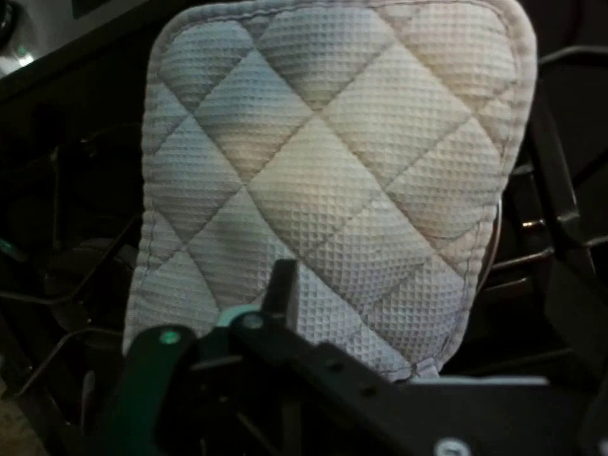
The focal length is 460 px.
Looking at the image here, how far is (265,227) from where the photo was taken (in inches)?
8.64

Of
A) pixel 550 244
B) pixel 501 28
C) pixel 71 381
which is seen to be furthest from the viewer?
pixel 71 381

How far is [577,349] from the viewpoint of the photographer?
0.135m

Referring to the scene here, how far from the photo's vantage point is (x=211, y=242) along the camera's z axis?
9.46 inches

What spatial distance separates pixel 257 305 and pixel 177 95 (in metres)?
0.120

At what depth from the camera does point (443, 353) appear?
257 millimetres

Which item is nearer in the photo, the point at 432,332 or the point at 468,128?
the point at 468,128

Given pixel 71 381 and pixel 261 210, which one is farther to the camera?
pixel 71 381

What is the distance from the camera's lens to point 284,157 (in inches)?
8.76

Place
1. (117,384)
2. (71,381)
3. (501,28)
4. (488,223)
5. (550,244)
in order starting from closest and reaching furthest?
1. (117,384)
2. (501,28)
3. (488,223)
4. (550,244)
5. (71,381)

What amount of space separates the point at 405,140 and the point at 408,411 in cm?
14.9

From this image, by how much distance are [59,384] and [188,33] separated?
1.030 ft

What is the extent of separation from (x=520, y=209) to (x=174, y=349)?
0.764ft

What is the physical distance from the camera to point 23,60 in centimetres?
36.2

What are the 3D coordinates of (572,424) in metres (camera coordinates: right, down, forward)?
(0.049, 0.036, 0.082)

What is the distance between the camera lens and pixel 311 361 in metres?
0.092

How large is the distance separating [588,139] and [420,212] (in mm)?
129

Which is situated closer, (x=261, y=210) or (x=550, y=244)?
(x=261, y=210)

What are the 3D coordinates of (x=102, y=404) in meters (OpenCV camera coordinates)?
(-0.162, 0.142, 0.384)

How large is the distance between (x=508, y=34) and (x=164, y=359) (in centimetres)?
19.2

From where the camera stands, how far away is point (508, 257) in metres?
0.270

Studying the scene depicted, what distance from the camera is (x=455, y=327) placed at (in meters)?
0.253

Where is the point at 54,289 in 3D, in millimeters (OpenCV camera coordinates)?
(-197, 49, 381)
